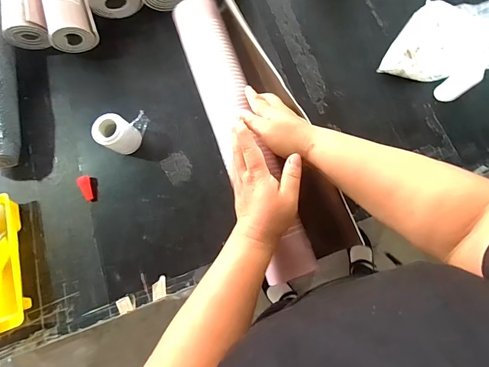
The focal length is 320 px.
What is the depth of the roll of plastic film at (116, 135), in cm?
54.7
